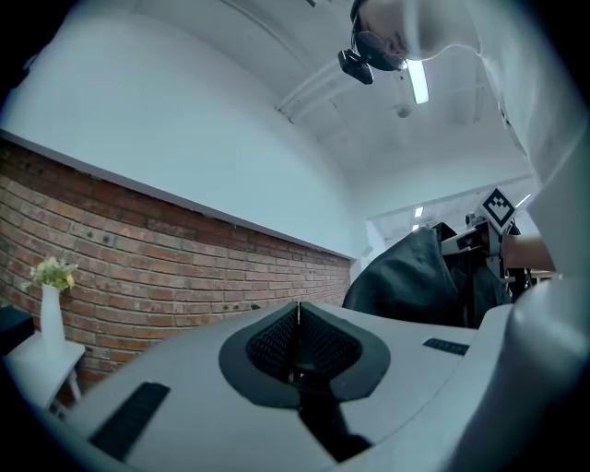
Camera-to-point (362, 230) range?
a. 3.53 m
b. 10.52 m
c. 2.05 m
d. 6.10 m
c
Please tell me whether point (189, 144) or point (359, 171) is farther from the camera.
a. point (359, 171)
b. point (189, 144)
a
Say which is more distant from the camera: point (317, 200) or point (216, 151).
a. point (216, 151)
b. point (317, 200)
b
What is the range offset of point (347, 132) behind point (265, 216)?
a. 0.40 m
b. 1.38 m
c. 0.61 m
d. 0.91 m
d
